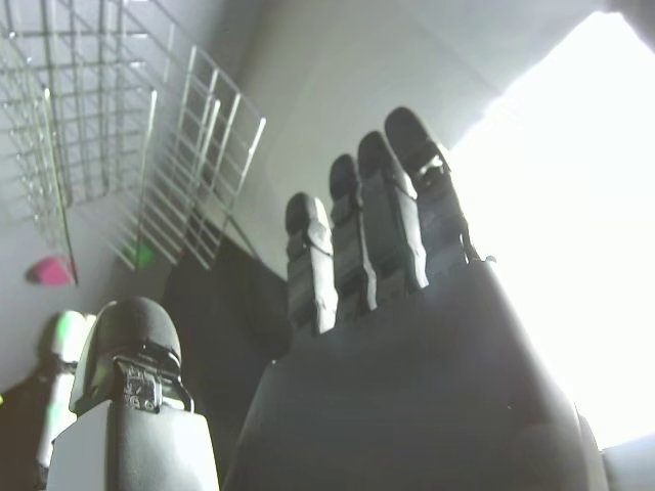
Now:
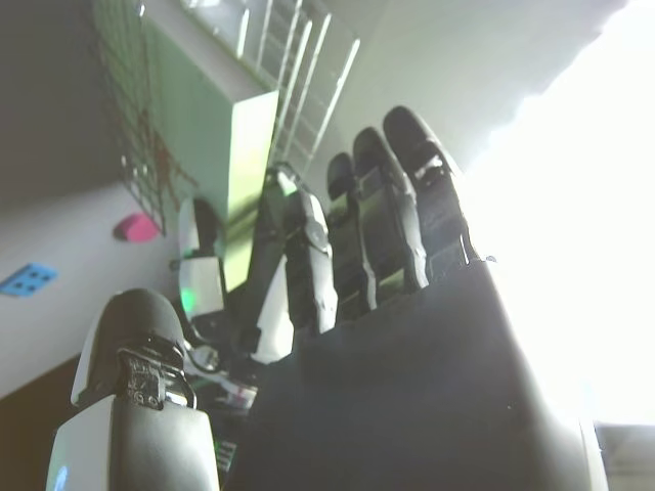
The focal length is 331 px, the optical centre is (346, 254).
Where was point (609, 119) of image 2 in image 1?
[495, 186]
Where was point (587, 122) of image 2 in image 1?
[478, 187]
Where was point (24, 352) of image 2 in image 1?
out of view
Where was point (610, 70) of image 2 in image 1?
[493, 146]
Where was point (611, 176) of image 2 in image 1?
[501, 233]
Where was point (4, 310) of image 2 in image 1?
out of view
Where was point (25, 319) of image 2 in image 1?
out of view
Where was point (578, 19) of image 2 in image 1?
[465, 103]
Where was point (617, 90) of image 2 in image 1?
[500, 163]
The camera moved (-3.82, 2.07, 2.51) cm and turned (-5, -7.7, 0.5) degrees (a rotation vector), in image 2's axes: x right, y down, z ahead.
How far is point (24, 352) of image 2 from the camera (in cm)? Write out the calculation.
Same point in image 1: out of view, so can't triangulate
Depth: about 51.5 cm
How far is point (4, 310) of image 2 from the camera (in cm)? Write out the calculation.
Same point in image 1: out of view, so can't triangulate
Depth: about 40.3 cm
